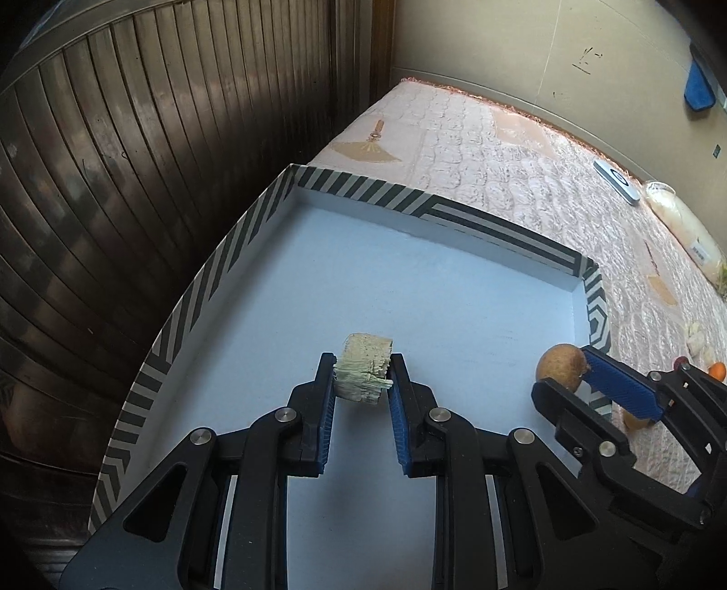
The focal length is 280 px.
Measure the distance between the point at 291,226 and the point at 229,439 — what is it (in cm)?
14.8

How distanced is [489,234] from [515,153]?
208mm

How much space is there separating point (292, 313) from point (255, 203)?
7.0 centimetres

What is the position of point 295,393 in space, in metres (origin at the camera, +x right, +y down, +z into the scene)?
(-0.022, 0.034, 0.091)

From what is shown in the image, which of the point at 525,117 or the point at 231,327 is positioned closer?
the point at 231,327

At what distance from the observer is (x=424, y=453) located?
0.221 ft

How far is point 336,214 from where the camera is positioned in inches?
7.58

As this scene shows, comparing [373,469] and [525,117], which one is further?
[525,117]

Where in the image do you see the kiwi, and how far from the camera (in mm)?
(558, 366), 100 mm

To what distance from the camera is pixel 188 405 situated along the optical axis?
12.2 cm

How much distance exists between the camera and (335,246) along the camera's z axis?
17.8cm

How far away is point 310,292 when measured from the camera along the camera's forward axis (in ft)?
0.525

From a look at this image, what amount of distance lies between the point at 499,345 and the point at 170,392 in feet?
0.604

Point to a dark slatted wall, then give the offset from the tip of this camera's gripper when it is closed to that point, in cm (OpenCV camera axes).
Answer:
(136, 159), offset (-18.5, -14.9, 2.5)

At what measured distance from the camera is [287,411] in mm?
79

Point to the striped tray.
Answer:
(500, 227)

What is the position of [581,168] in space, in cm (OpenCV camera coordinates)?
(32.9, -19.0, 28.5)

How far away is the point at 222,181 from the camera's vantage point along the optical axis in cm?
27.8

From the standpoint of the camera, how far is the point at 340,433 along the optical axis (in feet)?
0.398

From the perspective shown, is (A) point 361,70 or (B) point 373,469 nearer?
(B) point 373,469

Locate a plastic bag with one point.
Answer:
(682, 227)
